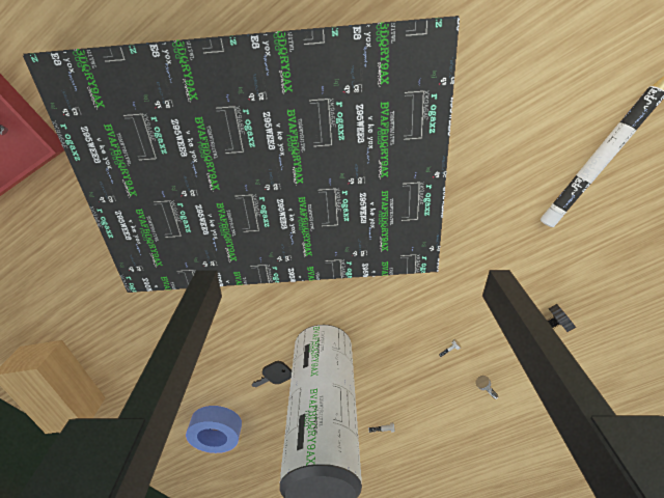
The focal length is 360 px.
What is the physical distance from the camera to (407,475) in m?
0.463

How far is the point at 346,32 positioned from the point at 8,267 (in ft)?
1.057

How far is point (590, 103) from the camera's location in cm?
24.1

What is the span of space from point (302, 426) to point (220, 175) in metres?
0.176

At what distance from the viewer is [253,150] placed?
0.747 ft

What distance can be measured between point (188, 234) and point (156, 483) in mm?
396

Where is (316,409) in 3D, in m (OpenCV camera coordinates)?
(-0.011, 0.112, 0.255)

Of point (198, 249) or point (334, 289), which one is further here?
point (334, 289)

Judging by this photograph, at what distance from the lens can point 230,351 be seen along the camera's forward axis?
35.1 centimetres

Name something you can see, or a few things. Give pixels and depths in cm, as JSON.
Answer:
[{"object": "key", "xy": [274, 374], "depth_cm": 36.3}, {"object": "bolt", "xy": [450, 348], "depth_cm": 34.3}, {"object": "can", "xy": [322, 419], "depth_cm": 24.8}, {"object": "marker", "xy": [605, 153], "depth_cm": 24.8}, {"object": "book", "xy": [261, 150], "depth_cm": 22.8}]

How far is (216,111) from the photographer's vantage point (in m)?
0.216

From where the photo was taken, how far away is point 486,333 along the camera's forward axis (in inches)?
13.49

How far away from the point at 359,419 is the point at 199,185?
308mm

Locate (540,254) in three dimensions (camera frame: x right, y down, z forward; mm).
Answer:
(171, 5, 300)

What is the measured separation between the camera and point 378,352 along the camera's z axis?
0.354 m

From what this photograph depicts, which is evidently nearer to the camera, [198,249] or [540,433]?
[198,249]

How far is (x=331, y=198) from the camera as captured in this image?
0.801 ft

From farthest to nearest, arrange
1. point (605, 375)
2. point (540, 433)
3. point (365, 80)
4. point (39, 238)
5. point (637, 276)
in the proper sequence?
point (540, 433) > point (605, 375) > point (637, 276) > point (39, 238) > point (365, 80)
